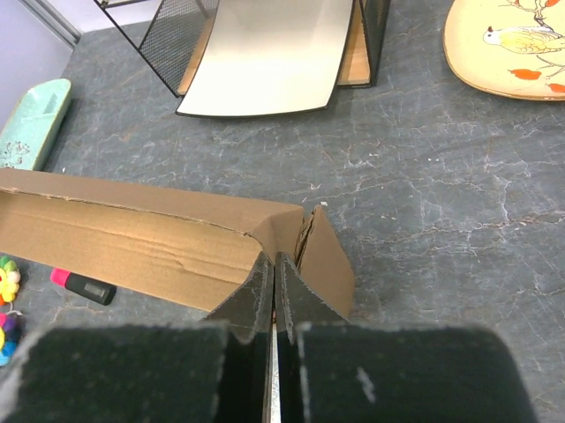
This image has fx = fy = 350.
Which way is the pink-capped black marker from the fingertips, left or right, and how far? Reply in plain English.
Answer:
About 8.7 inches left, I think.
How far must the fingertips go to be at the cardboard near (x=183, y=247)? Reply in plain English.
Answer:
About 3.2 inches from the cardboard near (x=183, y=247).
How far from the camera would you say the pink-capped black marker is? Reply in plain English.
Answer:
It's 16.5 inches away.
